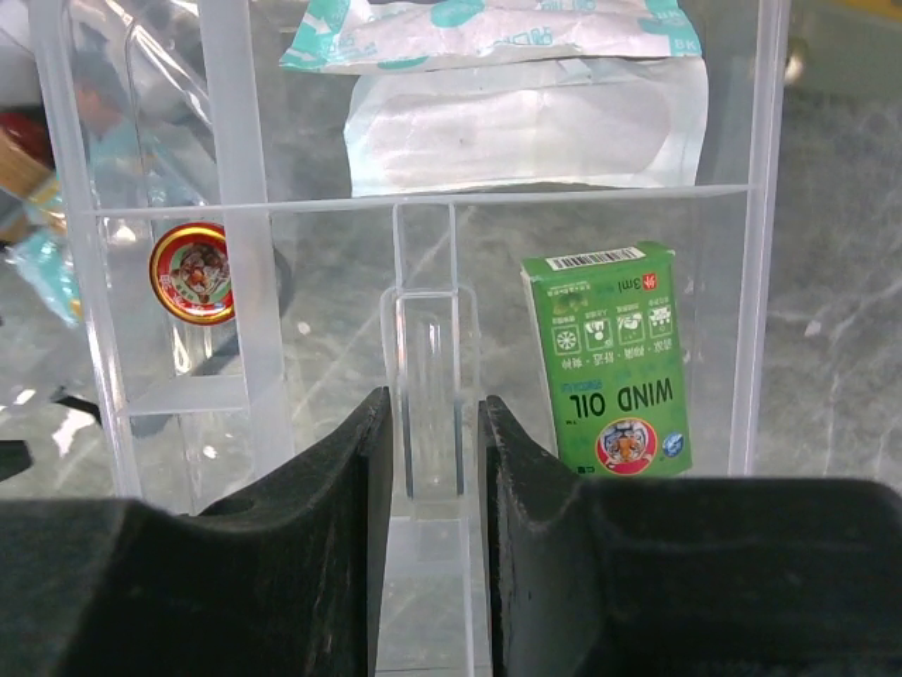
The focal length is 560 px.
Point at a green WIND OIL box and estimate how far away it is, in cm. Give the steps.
Location: (602, 303)
Edge pixels: (544, 369), (680, 357)
Span in pixels = √((680 - 544)² + (369 - 357)²) = 137 px
True span ≈ 3.2 cm
Distance = focal length · true span / span in pixels = 560 · 3.2 / 137 = 13.1 cm
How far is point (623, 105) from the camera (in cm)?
12.4
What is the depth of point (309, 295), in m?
0.319
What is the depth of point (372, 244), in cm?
31.5
